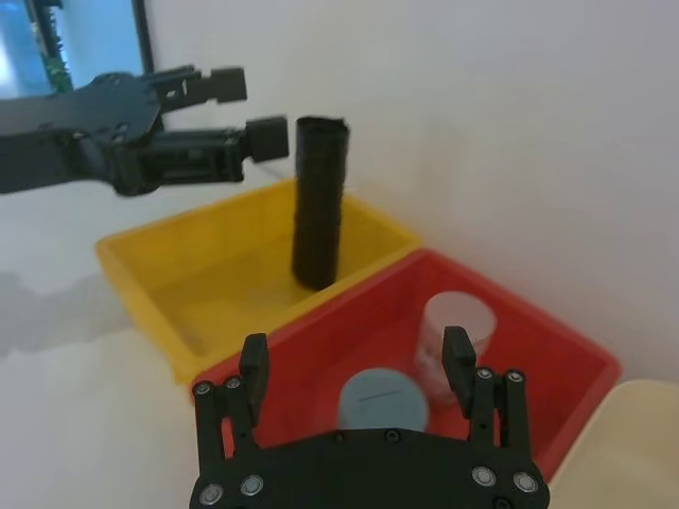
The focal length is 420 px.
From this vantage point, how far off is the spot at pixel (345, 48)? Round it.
44 centimeters.
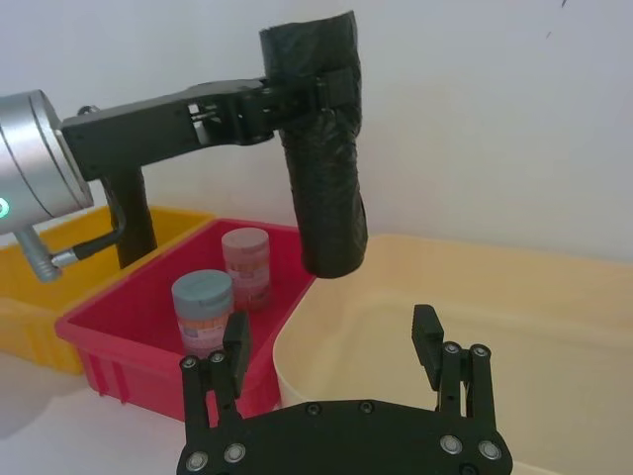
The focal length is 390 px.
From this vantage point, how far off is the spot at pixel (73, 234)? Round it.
48 centimeters.
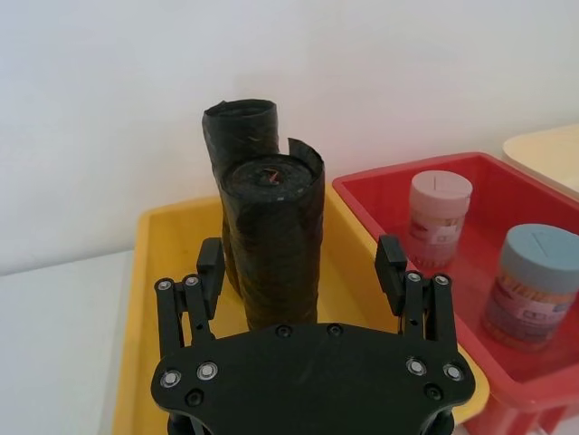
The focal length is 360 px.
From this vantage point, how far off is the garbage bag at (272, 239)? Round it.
16 centimeters.
